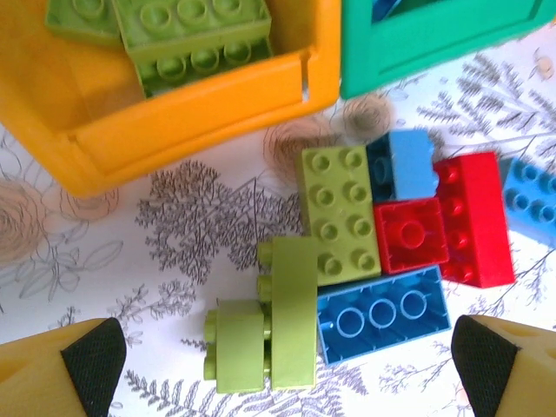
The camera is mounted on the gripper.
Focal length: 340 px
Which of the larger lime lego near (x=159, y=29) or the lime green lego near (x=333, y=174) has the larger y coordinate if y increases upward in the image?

The larger lime lego

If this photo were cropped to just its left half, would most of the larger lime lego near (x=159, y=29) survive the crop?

Yes

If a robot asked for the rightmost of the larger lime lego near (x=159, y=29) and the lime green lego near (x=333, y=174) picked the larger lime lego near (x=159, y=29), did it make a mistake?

Yes

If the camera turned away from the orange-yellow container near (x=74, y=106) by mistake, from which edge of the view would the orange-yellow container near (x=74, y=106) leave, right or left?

Left

